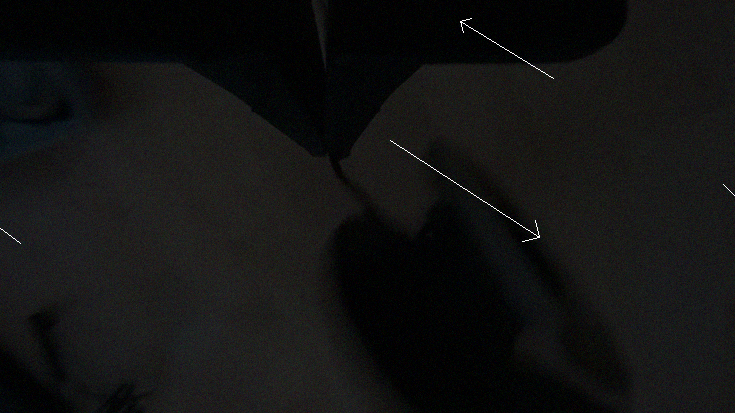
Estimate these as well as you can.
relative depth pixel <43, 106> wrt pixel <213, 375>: -10.1cm.
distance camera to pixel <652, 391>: 25.0cm.
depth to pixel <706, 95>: 16.7cm.
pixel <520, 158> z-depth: 18.5cm.
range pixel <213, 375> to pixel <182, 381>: 2.6cm.
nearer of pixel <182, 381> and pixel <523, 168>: Pixel <523, 168>.
